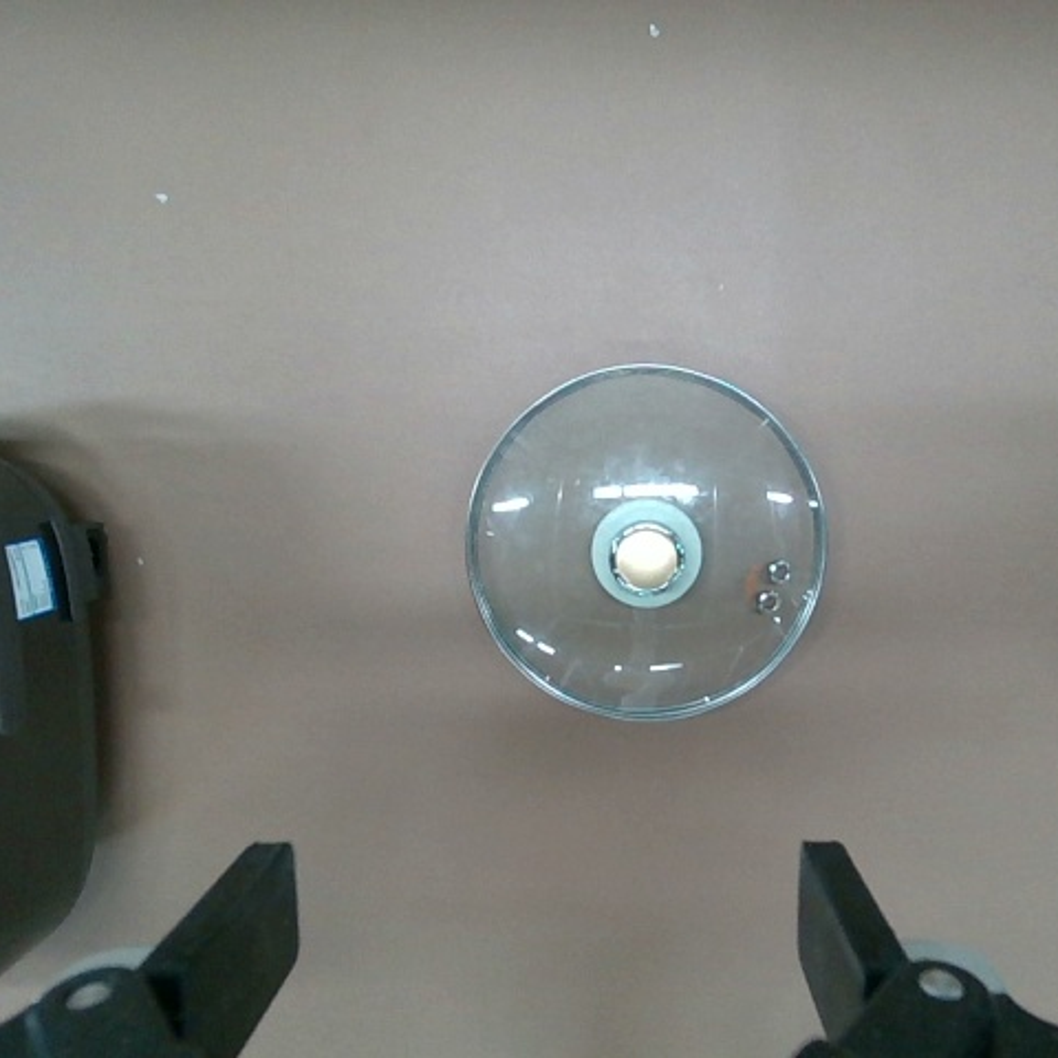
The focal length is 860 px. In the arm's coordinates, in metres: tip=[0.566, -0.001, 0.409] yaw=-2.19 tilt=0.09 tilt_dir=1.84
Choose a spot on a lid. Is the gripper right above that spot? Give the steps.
Lid: pixel (646, 545)
Spot straight below the gripper: (619, 550)
Error right in the picture ≈ 0.017 m
Error up in the picture ≈ 0.004 m
Picture right, in the arm's axes = (cos(yaw), sin(yaw)) = (cos(-2.19), sin(-2.19)) = (-0.580, -0.814)
Picture up, in the arm's axes = (-sin(yaw), cos(yaw)) = (0.814, -0.580)
Move = error right · picture right + error up · picture up = 0.017 · (-0.580, -0.814) + 0.004 · (0.814, -0.580) = (-0.007, -0.016) m
Goal = tip + move = (0.566, -0.001) + (-0.007, -0.016) = (0.559, -0.017) m
Length of the move = √((-0.007)² + (-0.016)²) = 0.017 m
Lined up (within 0.02 m)? 0.017 < 0.02, so yes
